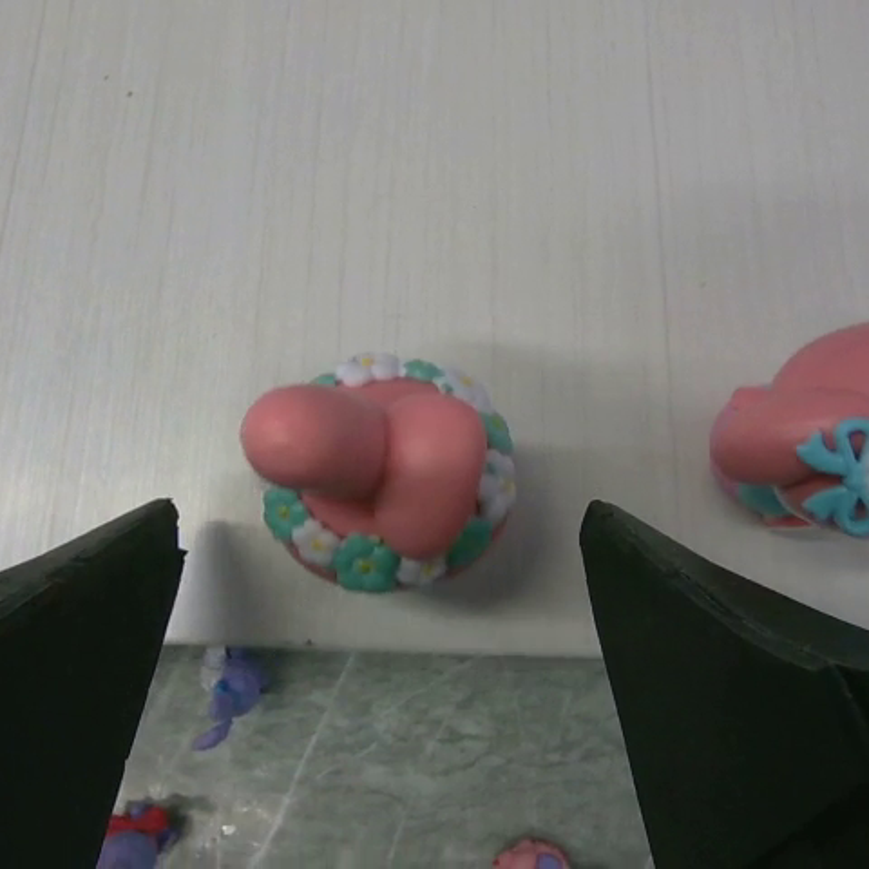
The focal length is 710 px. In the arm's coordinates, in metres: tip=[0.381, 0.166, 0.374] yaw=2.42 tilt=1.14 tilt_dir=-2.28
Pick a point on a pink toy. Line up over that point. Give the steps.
Pink toy: pixel (851, 444)
Where the gripper would land: (379, 519)
Error right in the picture ≈ 0.079 m
Error up in the picture ≈ 0.007 m
Picture right, in the arm's axes = (cos(yaw), sin(yaw)) = (cos(2.42), sin(2.42)) = (-0.751, 0.661)
Picture up, in the arm's axes = (-sin(yaw), cos(yaw)) = (-0.661, -0.751)
Move = error right × picture right + error up × picture up = 0.079 × (-0.751, 0.661) + 0.007 × (-0.661, -0.751) = (-0.064, 0.047) m
New position = tip + move = (0.381, 0.166) + (-0.064, 0.047) = (0.317, 0.213) m
Distance to move = √((-0.064)² + 0.047²) = 0.079 m
Lined up already (within 0.02 m)? 0.079 ≥ 0.02, so no
